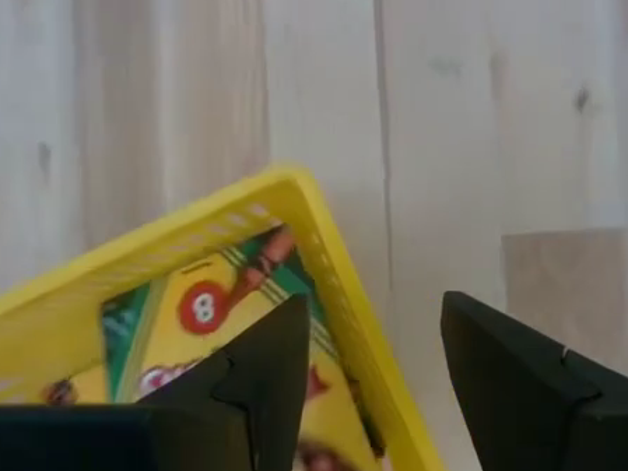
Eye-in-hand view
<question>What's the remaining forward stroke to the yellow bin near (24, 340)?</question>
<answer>2.2 cm.</answer>
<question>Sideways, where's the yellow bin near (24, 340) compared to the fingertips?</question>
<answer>10.7 cm left.</answer>
